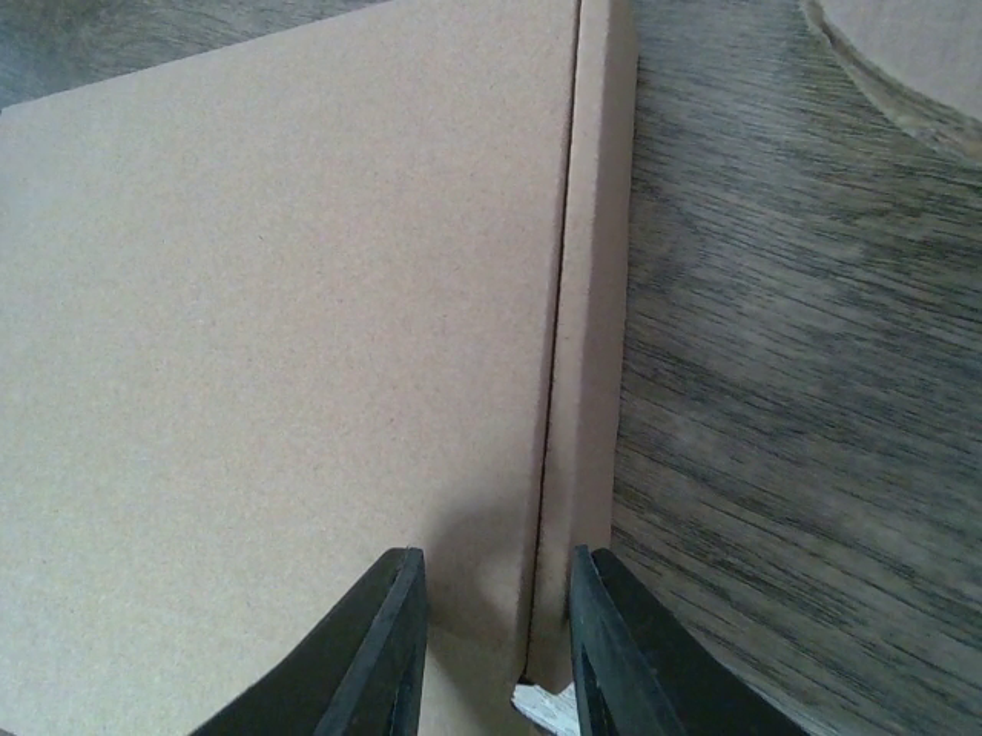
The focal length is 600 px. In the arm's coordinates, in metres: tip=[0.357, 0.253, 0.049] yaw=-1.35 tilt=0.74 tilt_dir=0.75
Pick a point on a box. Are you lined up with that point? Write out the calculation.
Box: at (315, 259)
Where the gripper would land if lowered vertically: (498, 583)
Gap right in the image ~ -0.040 m
Gap up in the image ~ 0.060 m
Image right, in the arm's axes = (cos(yaw), sin(yaw)) = (cos(-1.35), sin(-1.35)) = (0.219, -0.976)
Image up, in the arm's axes = (-sin(yaw), cos(yaw)) = (0.976, 0.219)
Move = gap right * image right + gap up * image up = -0.040 * (0.219, -0.976) + 0.060 * (0.976, 0.219) = (0.050, 0.052) m
Goal = tip + move = (0.357, 0.253) + (0.050, 0.052) = (0.407, 0.305) m
Length of the move = sqrt(0.050**2 + 0.052**2) = 0.072 m
Lined up (within 0.02 m)? 0.072 >= 0.02, so no
